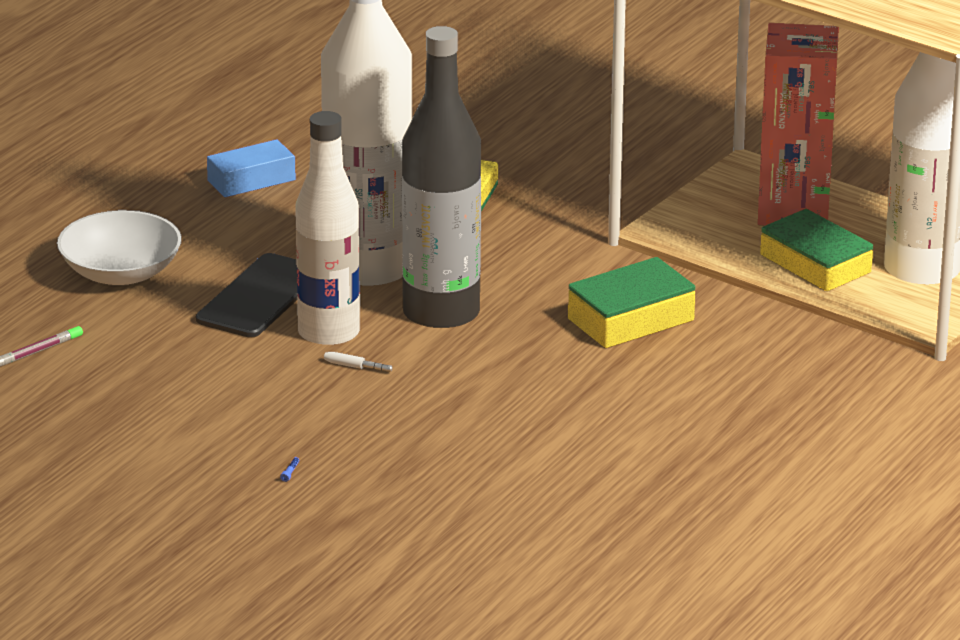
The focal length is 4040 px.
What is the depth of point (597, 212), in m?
4.13
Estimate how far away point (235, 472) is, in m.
3.71
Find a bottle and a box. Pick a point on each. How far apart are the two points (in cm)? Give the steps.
Bottle: at (327, 240), depth ≈ 384.5 cm
Box: at (797, 120), depth ≈ 402.8 cm
Gap in the image plane ≈ 47.8 cm
Depth gap = 402.8 - 384.5 = 18.3 cm
Total distance = √(gap in the image plane² + depth gap²) = √(47.8² + 18.3²) = 51.2 cm
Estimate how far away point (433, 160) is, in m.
3.84
